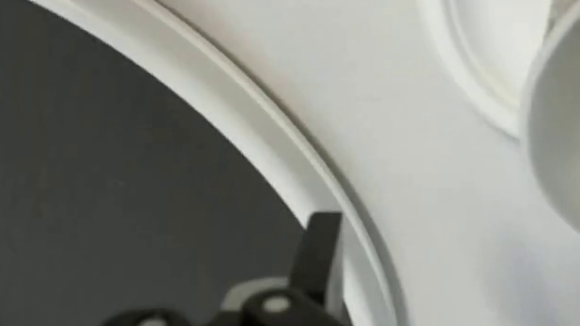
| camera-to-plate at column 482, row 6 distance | 26.1 cm |
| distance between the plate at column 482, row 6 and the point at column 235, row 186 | 13.4 cm |
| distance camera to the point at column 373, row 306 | 32.2 cm |
